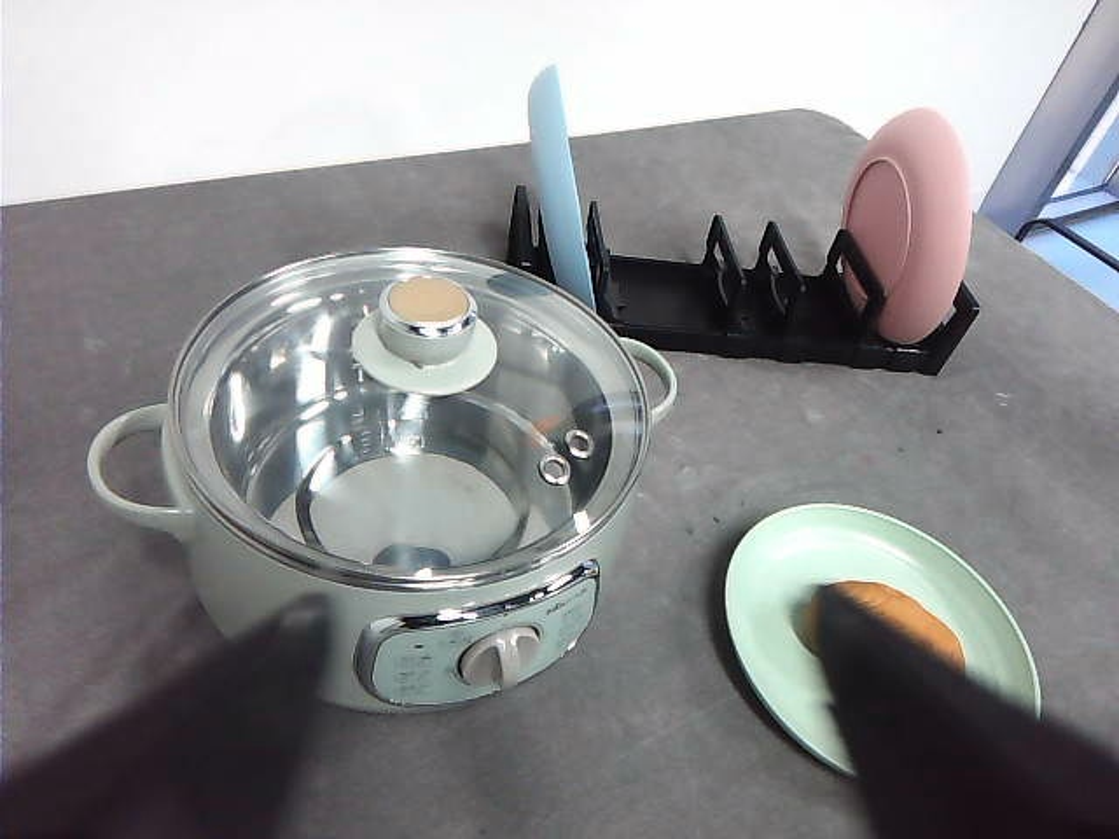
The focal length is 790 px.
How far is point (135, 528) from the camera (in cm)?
48.6
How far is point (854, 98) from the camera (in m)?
1.209
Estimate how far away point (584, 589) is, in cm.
37.7
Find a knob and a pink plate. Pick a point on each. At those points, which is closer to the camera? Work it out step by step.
Knob: pixel (495, 659), depth ~ 36.2 cm
Pink plate: pixel (906, 208), depth ~ 63.8 cm
Comparison: 36.2 < 63.8
Closer: knob
